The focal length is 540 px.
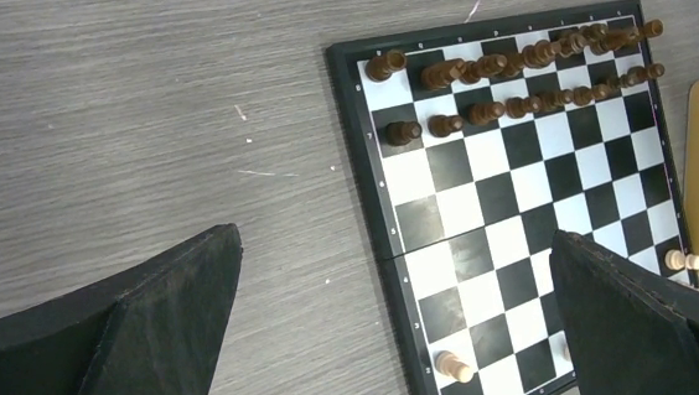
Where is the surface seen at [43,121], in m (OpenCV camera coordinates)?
(-0.163, -0.041, 0.302)

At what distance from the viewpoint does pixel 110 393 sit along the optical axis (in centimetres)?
9.0

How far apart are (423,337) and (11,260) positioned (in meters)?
0.24

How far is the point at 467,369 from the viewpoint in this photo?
13.42 inches

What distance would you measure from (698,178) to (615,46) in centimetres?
16.0

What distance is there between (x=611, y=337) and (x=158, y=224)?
270 millimetres

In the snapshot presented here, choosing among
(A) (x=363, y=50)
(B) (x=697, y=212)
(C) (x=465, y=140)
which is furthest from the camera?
(B) (x=697, y=212)

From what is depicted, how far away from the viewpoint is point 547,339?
390mm

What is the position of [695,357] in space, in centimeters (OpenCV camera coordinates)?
(5.0, 2.3, 7.3)

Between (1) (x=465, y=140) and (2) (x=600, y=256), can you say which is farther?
(1) (x=465, y=140)

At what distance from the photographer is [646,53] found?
42.8 cm

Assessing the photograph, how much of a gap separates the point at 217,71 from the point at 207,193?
0.244 feet

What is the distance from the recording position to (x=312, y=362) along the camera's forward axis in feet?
1.15

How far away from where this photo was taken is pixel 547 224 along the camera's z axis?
15.37 inches

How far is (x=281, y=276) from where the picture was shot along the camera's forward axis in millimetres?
343

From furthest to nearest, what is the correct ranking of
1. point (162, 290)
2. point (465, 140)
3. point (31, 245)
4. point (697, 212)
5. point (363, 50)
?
point (697, 212), point (465, 140), point (363, 50), point (31, 245), point (162, 290)

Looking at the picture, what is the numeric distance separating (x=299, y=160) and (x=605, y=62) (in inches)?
10.28

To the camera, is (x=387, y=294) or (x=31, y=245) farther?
(x=387, y=294)

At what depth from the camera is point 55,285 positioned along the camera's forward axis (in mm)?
304

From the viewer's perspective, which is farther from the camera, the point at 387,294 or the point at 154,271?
the point at 387,294

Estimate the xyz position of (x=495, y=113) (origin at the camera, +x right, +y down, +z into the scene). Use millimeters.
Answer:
(97, -56, 346)

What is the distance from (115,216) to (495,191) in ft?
0.80

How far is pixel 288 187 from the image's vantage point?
0.34 metres
